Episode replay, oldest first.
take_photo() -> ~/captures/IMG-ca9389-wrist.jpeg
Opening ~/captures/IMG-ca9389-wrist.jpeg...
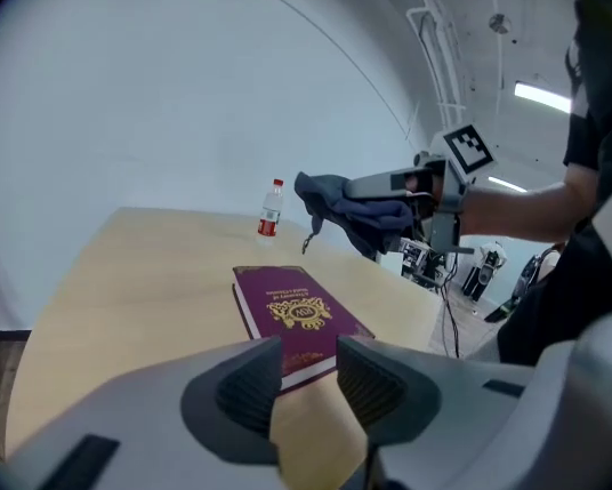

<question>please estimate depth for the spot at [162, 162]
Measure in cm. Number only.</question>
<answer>64.2</answer>
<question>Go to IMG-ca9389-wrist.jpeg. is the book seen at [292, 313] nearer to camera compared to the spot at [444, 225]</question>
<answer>No.</answer>
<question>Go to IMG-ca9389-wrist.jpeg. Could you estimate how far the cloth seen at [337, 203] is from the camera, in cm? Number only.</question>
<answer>21.7</answer>
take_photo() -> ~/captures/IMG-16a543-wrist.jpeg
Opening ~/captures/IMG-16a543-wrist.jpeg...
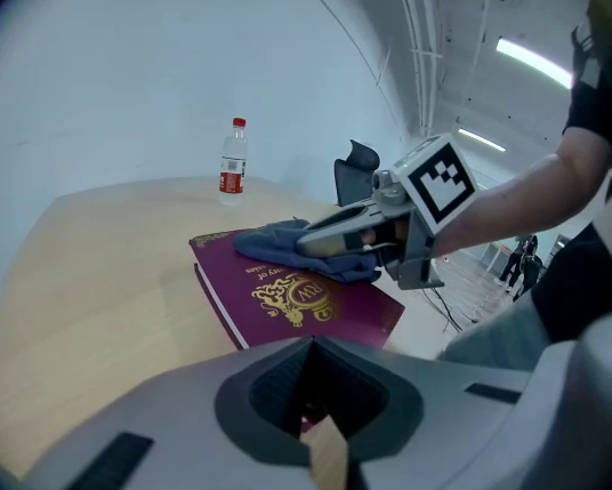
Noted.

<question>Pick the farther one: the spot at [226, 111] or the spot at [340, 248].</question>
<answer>spot at [226, 111]</answer>
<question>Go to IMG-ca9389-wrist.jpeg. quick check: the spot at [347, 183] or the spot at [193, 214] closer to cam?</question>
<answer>spot at [347, 183]</answer>
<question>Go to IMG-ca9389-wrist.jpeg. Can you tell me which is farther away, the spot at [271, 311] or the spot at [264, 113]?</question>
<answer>spot at [264, 113]</answer>
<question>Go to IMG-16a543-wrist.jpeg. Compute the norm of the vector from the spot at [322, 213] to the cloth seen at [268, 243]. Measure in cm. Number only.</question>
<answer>44.6</answer>
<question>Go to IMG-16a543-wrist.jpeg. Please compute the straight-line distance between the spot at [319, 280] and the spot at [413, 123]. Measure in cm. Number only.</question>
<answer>576.6</answer>
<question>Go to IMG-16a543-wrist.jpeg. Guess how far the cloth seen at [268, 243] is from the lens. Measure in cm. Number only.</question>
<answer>19.8</answer>
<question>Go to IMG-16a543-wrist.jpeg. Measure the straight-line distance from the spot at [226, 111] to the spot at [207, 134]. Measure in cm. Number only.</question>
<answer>16.2</answer>
